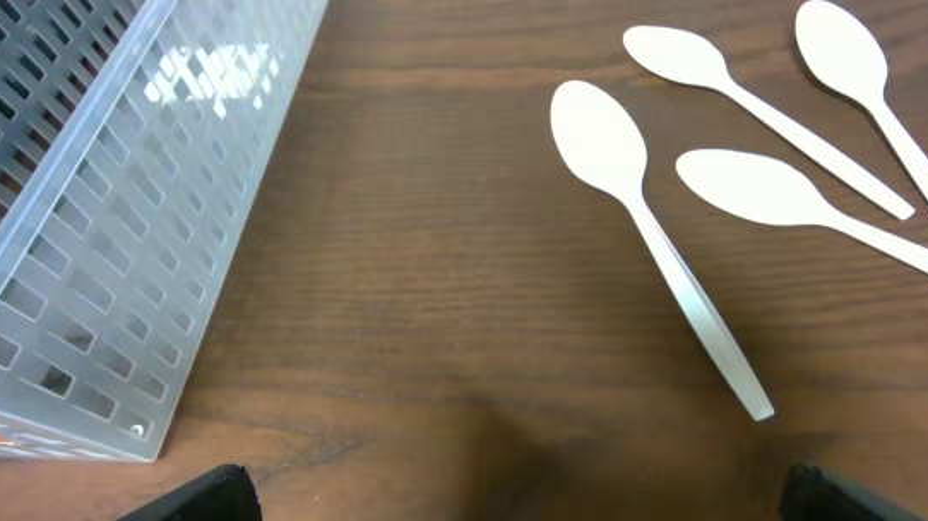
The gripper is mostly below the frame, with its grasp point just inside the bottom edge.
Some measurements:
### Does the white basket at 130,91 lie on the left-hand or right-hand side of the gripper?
Left.

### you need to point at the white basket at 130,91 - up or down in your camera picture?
Head up to aim at the white basket at 130,91.

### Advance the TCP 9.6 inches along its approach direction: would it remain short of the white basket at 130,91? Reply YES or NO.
NO

